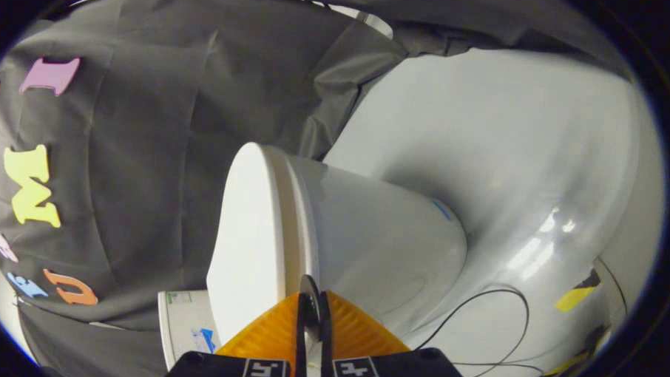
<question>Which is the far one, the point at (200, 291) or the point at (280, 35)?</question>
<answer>point at (280, 35)</answer>
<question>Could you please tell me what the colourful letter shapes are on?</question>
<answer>The colourful letter shapes are on a dark fabric sheet.</answer>
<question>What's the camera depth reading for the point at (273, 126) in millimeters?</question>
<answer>892</answer>
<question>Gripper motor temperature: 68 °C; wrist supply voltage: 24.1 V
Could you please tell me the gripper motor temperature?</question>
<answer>68 °C</answer>
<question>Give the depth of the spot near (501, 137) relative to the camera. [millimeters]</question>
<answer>338</answer>
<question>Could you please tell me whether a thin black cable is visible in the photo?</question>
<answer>Yes, a thin black cable is visible.</answer>
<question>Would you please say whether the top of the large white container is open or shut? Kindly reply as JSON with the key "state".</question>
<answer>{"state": "shut"}</answer>
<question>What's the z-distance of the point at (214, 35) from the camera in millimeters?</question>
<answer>537</answer>
